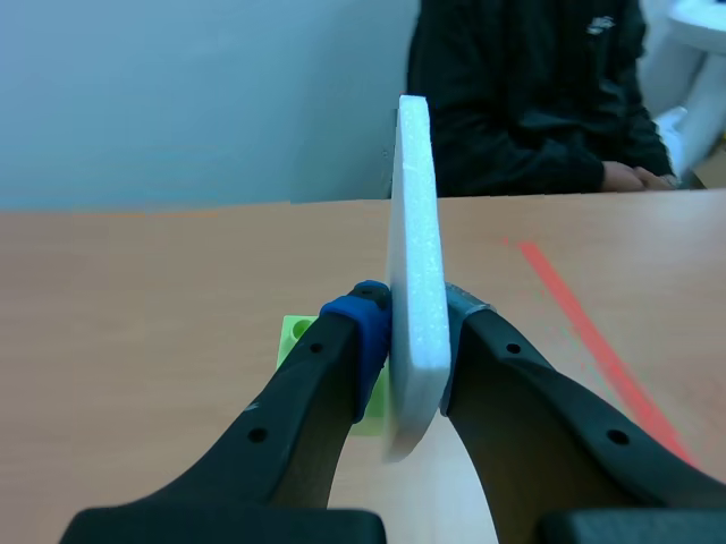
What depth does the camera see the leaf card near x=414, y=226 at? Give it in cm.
9.4
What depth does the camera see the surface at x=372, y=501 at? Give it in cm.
25.3
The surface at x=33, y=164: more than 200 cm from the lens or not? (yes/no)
no
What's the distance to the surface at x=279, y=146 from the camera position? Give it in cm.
92.7
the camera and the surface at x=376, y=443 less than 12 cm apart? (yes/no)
no
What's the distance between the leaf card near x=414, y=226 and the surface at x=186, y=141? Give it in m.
0.873
